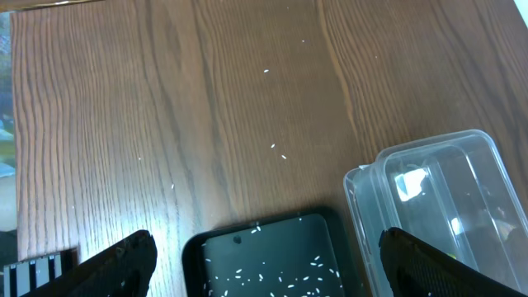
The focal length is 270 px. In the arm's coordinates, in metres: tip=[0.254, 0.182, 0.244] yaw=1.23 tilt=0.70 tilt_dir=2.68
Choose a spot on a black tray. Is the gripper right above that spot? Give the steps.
Black tray: pixel (256, 254)
Where the gripper would land: (244, 222)
Offset right in the image ≈ 0.015 m
Offset up in the image ≈ -0.037 m
Image right, in the arm's axes = (cos(yaw), sin(yaw)) = (cos(1.23), sin(1.23)) = (0.334, 0.942)
Image up, in the arm's axes = (-sin(yaw), cos(yaw)) = (-0.942, 0.334)
Move = offset right × image right + offset up × image up = 0.015 × (0.334, 0.942) + (-0.037) × (-0.942, 0.334) = (0.040, 0.002) m
Goal = tip + move = (0.254, 0.182) + (0.040, 0.002) = (0.294, 0.184) m
Distance to move = √(0.040² + 0.002²) = 0.040 m
Lined up (within 0.02 m)? 0.040 ≥ 0.02, so no
